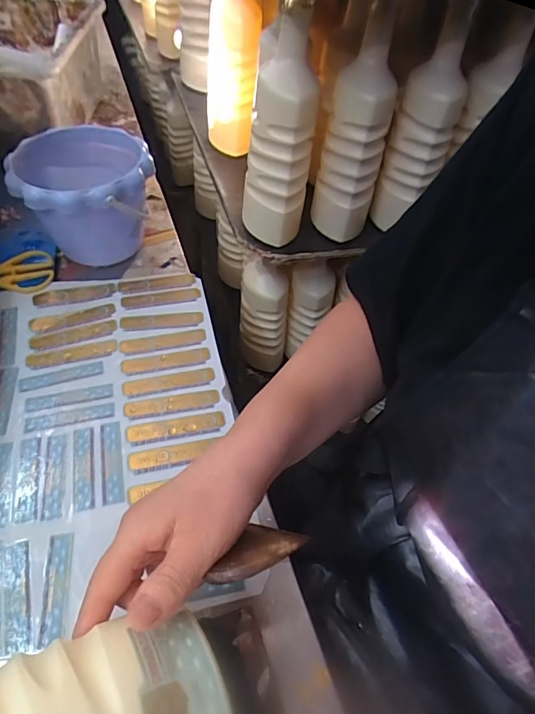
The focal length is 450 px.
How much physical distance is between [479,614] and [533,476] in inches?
3.48

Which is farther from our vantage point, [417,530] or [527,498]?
[417,530]

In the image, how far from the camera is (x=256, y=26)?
656mm

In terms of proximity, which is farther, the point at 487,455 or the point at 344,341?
the point at 344,341

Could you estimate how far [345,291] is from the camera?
0.75m

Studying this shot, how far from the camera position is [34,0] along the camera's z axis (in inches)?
31.75

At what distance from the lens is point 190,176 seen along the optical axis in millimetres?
1255

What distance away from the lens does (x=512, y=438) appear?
0.23 metres

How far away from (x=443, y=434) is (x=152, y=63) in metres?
1.07

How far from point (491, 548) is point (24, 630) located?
1.097ft

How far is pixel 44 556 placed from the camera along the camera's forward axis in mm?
359

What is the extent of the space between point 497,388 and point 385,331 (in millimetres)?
128

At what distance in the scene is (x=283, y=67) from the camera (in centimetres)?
47.6

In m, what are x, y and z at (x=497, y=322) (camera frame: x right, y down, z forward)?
(0.124, -0.018, 0.245)

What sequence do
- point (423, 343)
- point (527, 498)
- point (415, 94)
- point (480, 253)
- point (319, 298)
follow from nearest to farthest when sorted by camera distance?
point (527, 498) < point (480, 253) < point (423, 343) < point (415, 94) < point (319, 298)

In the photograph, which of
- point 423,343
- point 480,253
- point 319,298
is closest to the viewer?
point 480,253

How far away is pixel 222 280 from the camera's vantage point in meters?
0.98

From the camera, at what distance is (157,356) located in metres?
0.50

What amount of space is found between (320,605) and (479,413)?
231 mm

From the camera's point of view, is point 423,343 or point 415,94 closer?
point 423,343

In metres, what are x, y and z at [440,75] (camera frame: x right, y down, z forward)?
(0.187, -0.299, 0.519)

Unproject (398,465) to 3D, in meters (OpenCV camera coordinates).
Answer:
(0.086, 0.072, 0.291)

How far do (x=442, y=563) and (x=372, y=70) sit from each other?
0.48 metres
